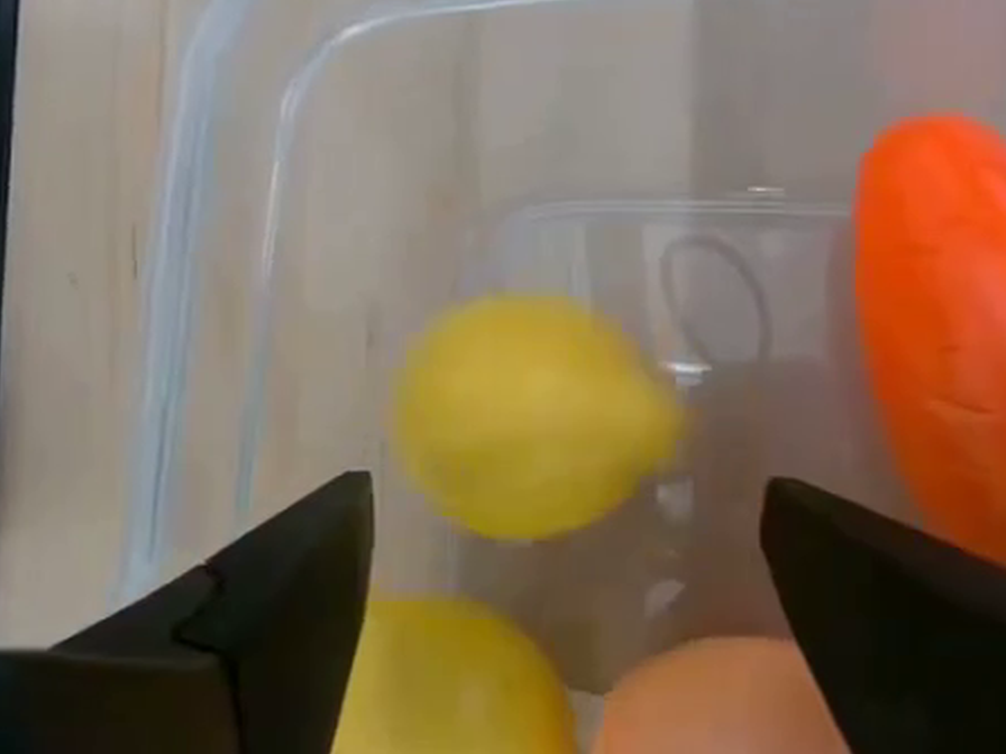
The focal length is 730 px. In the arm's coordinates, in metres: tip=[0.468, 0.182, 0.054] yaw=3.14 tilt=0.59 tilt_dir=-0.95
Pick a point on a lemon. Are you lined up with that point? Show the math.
Lemon: at (537, 411)
Spot straight below the gripper: (587, 502)
Offset right in the image ≈ -0.006 m
Offset up in the image ≈ 0.015 m
Image right, in the arm's axes = (cos(yaw), sin(yaw)) = (cos(3.14), sin(3.14)) = (-1.000, 0.002)
Image up, in the arm's axes = (-sin(yaw), cos(yaw)) = (-0.002, -1.000)
Move = offset right × image right + offset up × image up = -0.006 × (-1.000, 0.002) + 0.015 × (-0.002, -1.000) = (0.006, -0.015) m
Goal = tip + move = (0.468, 0.182) + (0.006, -0.015) = (0.474, 0.167) m
Distance to move = √(0.006² + (-0.015)²) = 0.016 m
Lined up (within 0.02 m)? 0.016 < 0.02, so yes
